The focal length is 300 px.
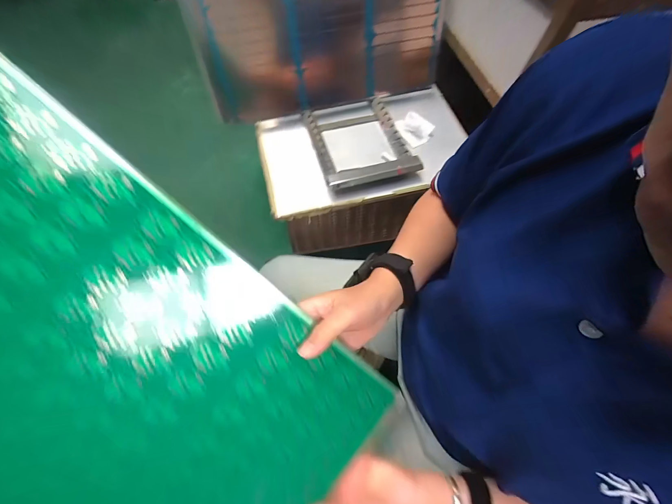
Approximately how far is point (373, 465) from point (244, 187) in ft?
4.67

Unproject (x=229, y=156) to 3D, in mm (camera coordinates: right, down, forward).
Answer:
(-531, -476, 1512)

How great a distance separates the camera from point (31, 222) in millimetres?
232

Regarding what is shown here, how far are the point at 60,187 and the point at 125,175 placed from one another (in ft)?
0.15

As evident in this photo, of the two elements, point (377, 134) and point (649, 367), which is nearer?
point (649, 367)

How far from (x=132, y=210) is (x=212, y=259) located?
0.07 meters

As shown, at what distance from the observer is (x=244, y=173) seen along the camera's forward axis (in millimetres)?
1546

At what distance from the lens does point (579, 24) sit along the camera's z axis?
44.0cm

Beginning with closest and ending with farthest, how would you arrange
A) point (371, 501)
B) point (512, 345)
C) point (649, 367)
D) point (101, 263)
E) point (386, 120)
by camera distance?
point (649, 367), point (512, 345), point (101, 263), point (371, 501), point (386, 120)

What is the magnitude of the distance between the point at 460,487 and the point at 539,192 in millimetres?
290

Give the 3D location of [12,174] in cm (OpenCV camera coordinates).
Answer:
(-24.1, -5.8, 22.6)

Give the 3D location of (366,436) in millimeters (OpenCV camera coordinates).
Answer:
(32, 191, 314)

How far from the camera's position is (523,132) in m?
0.22

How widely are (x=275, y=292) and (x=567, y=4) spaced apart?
55.2 cm

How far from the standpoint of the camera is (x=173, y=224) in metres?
0.26

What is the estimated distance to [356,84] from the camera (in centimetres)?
116.2

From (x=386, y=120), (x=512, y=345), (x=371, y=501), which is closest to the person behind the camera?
(x=512, y=345)

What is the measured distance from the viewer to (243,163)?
60.71 inches

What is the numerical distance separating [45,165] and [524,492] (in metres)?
0.46

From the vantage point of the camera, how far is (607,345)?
0.18m

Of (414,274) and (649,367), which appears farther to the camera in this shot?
(414,274)

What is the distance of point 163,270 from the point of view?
258 mm

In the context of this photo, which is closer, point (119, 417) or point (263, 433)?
point (119, 417)
